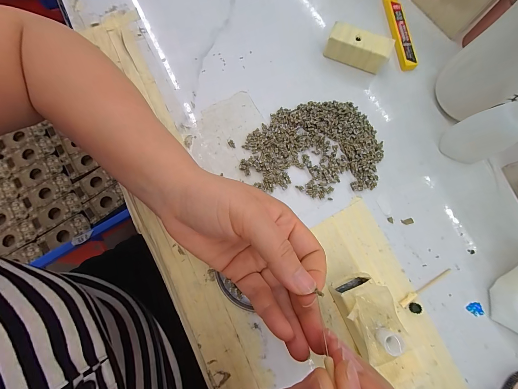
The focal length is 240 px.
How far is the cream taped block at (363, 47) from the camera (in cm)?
26.4
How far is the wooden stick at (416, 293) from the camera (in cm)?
22.2
